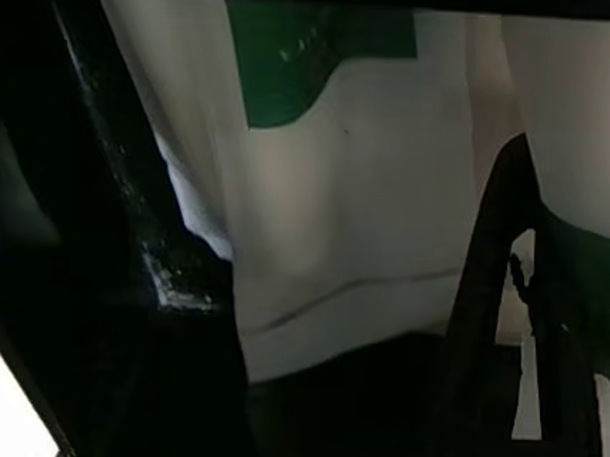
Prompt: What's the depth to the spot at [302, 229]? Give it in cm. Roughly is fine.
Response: That's 14cm.

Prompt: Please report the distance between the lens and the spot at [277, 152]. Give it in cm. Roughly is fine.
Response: That's 13cm.

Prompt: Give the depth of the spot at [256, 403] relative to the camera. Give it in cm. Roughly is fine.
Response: That's 18cm.

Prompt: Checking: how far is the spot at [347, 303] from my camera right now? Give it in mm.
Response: Maybe 159mm.

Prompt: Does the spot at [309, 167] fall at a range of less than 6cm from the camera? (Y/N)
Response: N

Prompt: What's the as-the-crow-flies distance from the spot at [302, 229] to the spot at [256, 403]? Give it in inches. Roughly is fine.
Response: It's about 2in.

